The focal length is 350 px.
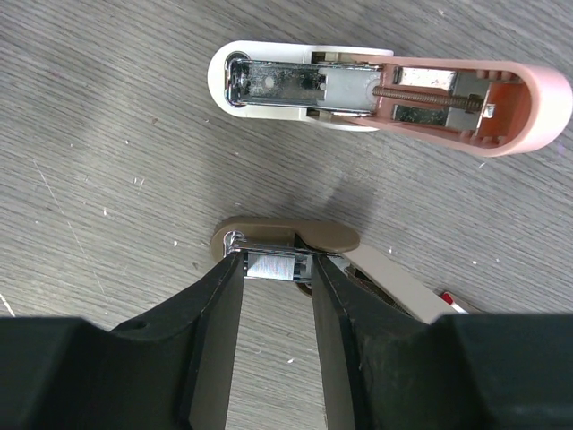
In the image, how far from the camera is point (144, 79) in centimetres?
13.8

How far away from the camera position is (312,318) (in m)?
0.189

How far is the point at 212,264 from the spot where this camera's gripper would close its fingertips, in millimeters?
41

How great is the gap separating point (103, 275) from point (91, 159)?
0.060 meters

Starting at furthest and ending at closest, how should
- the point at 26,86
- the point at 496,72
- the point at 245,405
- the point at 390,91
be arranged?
the point at 245,405 → the point at 26,86 → the point at 390,91 → the point at 496,72

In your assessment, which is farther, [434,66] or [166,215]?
[166,215]

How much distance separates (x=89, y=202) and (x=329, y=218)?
0.110m

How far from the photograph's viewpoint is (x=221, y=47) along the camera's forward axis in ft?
0.441

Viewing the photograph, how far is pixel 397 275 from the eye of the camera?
13.4 cm

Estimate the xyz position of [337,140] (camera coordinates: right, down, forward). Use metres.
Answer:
(0.024, -0.034, 0.150)

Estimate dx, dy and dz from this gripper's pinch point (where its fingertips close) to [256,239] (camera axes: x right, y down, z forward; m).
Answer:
(-0.009, -0.009, 0.008)

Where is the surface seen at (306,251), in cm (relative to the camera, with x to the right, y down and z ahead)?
(1.1, 1.4, 14.9)

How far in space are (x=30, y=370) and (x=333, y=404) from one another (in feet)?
0.255

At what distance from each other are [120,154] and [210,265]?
6.6cm

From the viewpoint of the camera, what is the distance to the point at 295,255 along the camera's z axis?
0.148 meters

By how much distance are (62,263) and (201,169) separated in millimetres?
87

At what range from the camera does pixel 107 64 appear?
0.136 m

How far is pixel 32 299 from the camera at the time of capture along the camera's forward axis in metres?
0.180

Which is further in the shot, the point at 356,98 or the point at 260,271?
the point at 260,271

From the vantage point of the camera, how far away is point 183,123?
0.478 ft

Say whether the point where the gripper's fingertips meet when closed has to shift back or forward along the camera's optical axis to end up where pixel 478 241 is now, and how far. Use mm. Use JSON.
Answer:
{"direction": "forward", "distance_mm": 23}

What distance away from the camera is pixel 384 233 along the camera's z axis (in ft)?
0.555

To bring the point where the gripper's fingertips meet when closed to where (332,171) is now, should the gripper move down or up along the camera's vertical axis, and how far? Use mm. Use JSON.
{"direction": "up", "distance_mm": 39}

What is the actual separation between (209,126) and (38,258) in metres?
0.108

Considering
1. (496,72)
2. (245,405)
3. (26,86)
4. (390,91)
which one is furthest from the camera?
(245,405)

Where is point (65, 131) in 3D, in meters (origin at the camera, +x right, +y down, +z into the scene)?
(-0.090, -0.037, 0.146)
